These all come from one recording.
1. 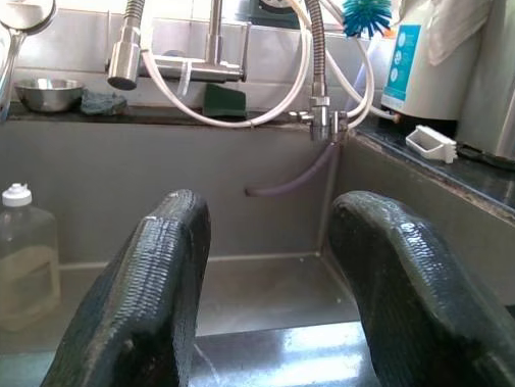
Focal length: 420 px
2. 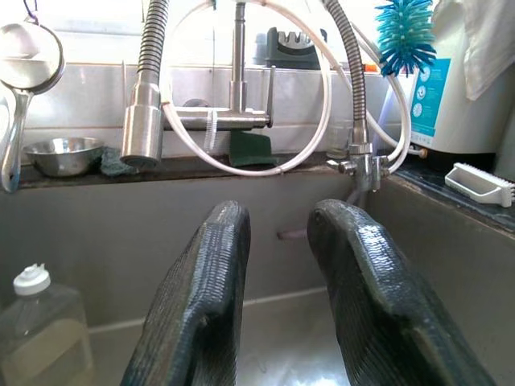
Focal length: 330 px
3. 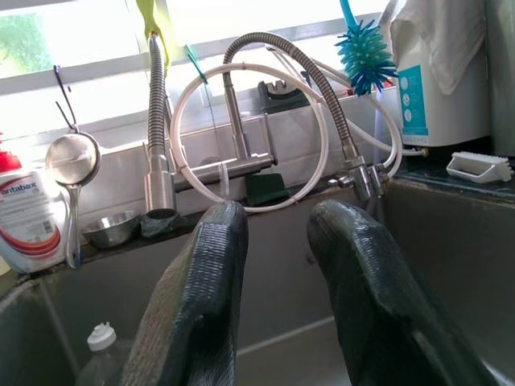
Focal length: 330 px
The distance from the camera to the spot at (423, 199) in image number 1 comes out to 45.0 centimeters.
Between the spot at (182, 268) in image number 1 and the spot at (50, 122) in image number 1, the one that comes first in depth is the spot at (182, 268) in image number 1.
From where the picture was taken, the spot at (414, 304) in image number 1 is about 6.4 centimeters away.
